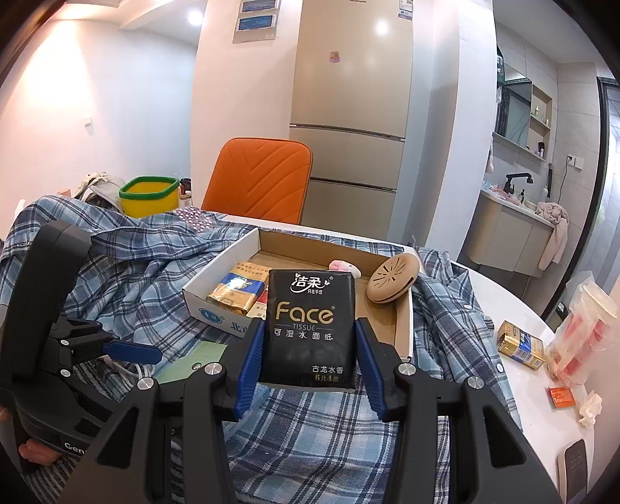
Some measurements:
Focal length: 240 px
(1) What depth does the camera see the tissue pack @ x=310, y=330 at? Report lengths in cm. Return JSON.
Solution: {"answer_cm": 11.2}
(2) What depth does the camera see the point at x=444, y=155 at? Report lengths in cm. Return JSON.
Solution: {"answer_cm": 99.3}
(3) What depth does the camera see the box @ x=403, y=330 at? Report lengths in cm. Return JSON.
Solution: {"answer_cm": 23.4}
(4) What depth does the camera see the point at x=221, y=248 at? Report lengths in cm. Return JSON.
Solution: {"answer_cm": 38.9}
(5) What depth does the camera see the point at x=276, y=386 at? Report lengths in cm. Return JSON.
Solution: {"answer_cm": 10.8}
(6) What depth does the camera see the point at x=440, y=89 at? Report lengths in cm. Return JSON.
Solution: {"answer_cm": 96.8}
